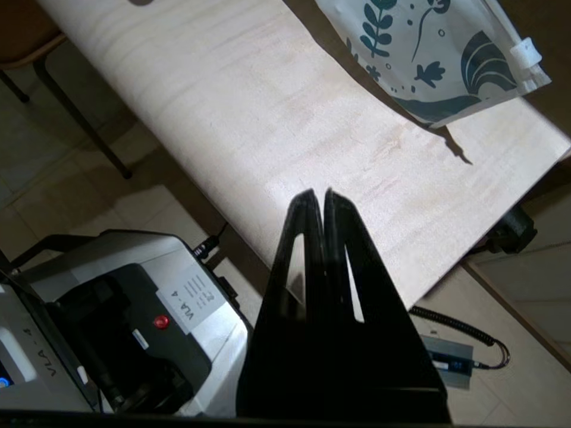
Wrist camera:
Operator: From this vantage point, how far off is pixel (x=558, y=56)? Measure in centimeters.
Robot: Its depth is about 28.0 centimeters.
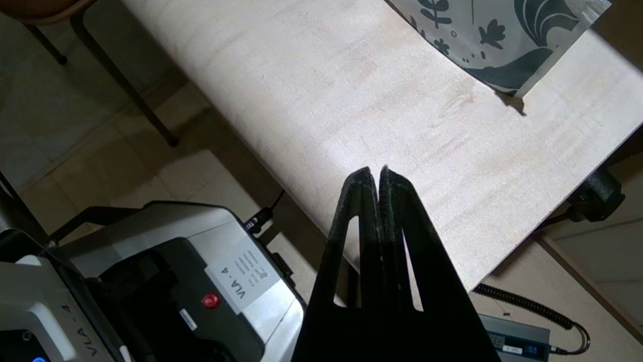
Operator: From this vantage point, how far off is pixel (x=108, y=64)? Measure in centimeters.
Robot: Its depth is about 81.5 centimeters.
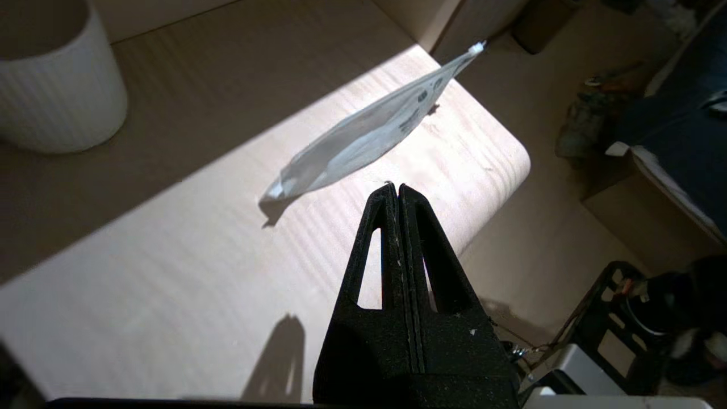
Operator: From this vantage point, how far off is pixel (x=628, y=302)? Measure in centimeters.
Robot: Its depth is about 59.0 centimeters.
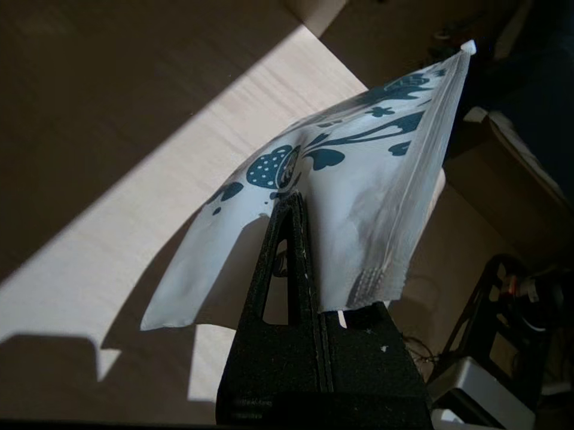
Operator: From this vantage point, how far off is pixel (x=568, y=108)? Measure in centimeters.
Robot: Its depth is about 108.0 centimeters.
